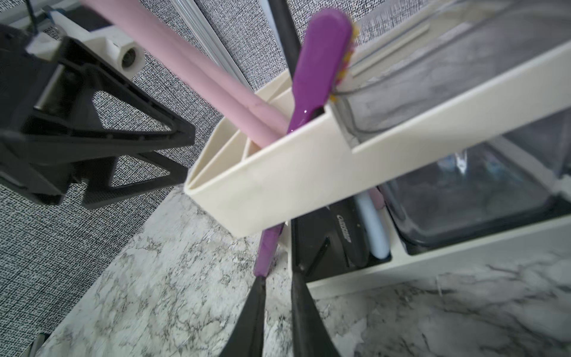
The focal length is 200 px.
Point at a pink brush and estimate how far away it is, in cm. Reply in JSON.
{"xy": [248, 112], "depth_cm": 8.0}
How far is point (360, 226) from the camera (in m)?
0.10
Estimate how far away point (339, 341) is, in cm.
11.7
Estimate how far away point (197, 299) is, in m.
0.21
